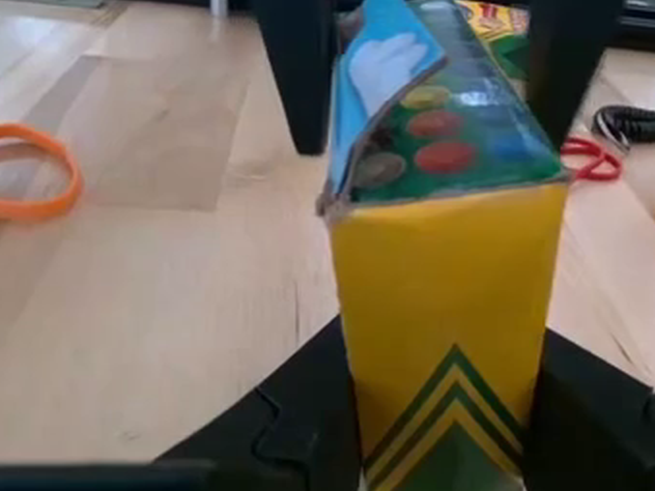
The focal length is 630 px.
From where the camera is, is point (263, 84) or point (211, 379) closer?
point (211, 379)

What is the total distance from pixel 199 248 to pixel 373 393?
148 mm

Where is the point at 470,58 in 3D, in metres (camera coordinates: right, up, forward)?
(0.020, 0.027, 0.088)

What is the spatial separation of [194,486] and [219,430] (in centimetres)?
3.3

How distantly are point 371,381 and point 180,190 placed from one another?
18.3 cm

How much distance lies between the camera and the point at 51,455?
0.15 meters

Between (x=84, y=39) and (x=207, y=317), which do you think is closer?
(x=207, y=317)

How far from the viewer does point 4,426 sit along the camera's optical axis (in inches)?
6.05

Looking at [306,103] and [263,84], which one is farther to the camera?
[263,84]

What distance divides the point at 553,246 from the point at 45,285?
0.553 ft

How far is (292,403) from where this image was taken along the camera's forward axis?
2.89 inches

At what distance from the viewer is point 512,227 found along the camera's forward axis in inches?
2.58

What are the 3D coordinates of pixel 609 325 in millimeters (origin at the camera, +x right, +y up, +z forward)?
(92, -26, 197)

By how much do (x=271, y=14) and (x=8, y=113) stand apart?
0.24 metres

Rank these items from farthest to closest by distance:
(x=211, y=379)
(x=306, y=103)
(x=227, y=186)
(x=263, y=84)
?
1. (x=263, y=84)
2. (x=227, y=186)
3. (x=211, y=379)
4. (x=306, y=103)

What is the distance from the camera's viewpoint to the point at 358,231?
0.07m

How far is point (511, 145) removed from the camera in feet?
0.23

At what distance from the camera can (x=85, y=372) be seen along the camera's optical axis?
0.553 ft

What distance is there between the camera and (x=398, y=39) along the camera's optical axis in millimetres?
78

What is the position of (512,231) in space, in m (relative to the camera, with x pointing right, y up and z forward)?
(0.020, 0.002, 0.066)

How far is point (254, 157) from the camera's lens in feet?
0.89

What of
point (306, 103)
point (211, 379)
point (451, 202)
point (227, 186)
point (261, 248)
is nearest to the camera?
point (451, 202)
